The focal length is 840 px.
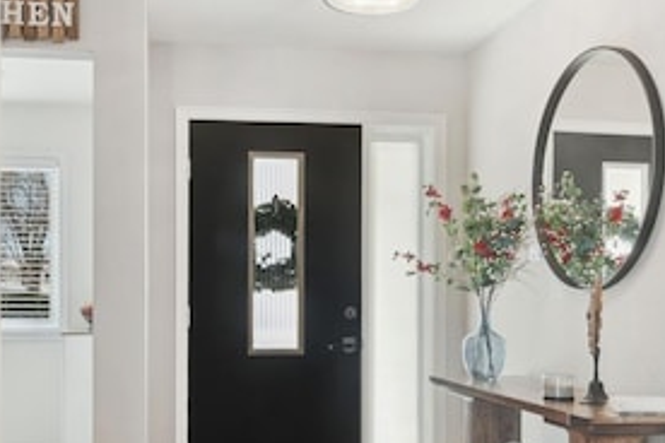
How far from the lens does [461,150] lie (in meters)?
4.84

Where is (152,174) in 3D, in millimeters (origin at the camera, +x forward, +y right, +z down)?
(4444, -959, -243)

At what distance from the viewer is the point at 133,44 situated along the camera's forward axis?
3484 mm

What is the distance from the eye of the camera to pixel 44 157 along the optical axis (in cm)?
565

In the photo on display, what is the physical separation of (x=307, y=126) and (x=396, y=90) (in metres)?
0.55

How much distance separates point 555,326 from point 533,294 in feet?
0.84

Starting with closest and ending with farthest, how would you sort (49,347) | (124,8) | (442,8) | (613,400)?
(613,400)
(124,8)
(442,8)
(49,347)

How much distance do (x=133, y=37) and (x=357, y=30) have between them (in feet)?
4.36

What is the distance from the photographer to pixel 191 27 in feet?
14.2

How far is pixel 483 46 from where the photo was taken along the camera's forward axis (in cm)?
467

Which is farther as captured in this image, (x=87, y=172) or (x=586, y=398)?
(x=87, y=172)

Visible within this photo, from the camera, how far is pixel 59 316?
18.4ft

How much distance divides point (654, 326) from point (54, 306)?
400 cm

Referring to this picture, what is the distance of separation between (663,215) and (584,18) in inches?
39.2

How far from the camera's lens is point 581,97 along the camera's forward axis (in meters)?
3.57

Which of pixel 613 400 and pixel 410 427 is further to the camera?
pixel 410 427

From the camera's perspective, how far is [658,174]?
306 cm

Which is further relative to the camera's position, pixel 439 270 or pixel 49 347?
pixel 49 347

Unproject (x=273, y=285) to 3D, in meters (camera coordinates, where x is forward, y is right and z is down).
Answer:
(4.59, -0.33, 0.36)

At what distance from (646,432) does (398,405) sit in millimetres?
2217

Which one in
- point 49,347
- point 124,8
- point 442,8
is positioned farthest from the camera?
point 49,347

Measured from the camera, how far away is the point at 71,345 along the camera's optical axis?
4.94m

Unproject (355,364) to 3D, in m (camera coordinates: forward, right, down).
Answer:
(4.65, 0.12, 0.80)
